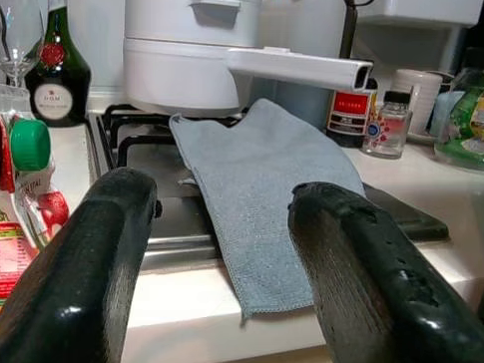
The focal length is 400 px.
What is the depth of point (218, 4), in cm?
48.5
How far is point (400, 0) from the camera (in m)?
0.69
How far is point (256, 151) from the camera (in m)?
0.36
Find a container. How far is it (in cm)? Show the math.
Pixel: (169, 8)
Opposite edges: (126, 4), (258, 15)
Span in the image = √((258 - 126)² + (15 - 4)²) = 132 px
True span ≈ 17.1 cm
Distance = focal length · true span / span in the image = 400 · 17.1 / 132 = 51.8 cm
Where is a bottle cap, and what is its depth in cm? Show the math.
Pixel: (29, 138)
Opposite edges: (30, 120), (30, 171)
Span in the image = 171 - 120 = 51 px
True span ≈ 2.7 cm
Distance = focal length · true span / span in the image = 400 · 2.7 / 51 = 21.2 cm
